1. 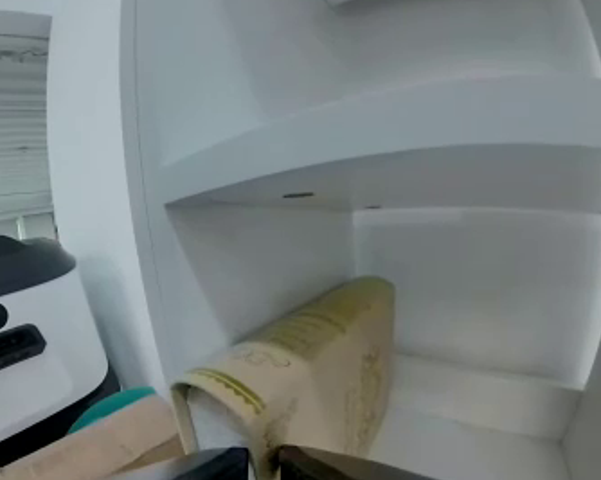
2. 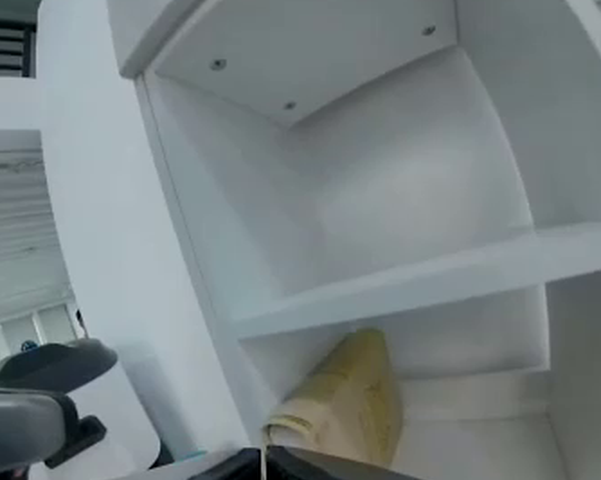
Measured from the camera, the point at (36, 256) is 111.5 in away.
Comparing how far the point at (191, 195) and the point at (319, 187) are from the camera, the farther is the point at (319, 187).
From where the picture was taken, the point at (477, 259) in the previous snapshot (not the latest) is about 9.9 in away.
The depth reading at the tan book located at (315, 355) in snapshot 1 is 4.7 in.
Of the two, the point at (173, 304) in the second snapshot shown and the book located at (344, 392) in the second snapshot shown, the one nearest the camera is the book located at (344, 392) in the second snapshot shown.
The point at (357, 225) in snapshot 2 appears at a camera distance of 15.3 in.
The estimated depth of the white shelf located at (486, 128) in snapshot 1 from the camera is 2.0 in.
